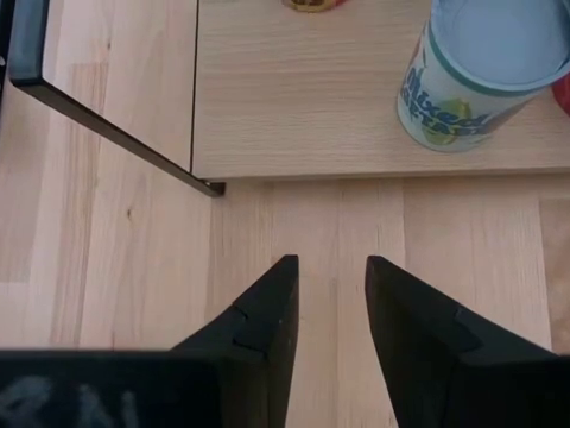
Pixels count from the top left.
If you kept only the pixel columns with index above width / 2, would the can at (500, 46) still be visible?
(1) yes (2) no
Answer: 1
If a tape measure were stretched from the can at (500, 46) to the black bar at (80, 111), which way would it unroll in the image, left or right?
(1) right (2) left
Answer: 2
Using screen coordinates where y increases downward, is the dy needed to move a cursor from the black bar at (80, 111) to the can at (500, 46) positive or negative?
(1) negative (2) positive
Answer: 1
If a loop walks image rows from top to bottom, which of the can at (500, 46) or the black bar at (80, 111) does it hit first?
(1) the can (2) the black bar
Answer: 1
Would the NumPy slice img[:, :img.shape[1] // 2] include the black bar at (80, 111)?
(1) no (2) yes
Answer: 2
